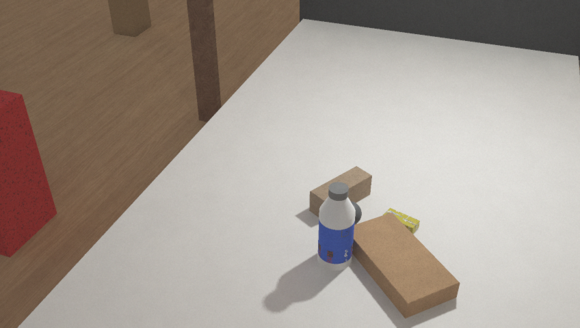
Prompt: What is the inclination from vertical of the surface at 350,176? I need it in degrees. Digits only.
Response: 90

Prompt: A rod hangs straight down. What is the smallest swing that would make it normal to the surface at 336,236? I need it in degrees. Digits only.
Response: 90

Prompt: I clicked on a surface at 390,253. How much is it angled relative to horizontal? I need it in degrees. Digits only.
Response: 0

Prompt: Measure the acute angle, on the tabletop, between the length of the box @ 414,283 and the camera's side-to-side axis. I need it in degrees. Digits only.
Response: 64

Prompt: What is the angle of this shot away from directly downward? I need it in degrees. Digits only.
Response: 55

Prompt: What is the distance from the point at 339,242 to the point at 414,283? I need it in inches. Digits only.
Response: 5.0

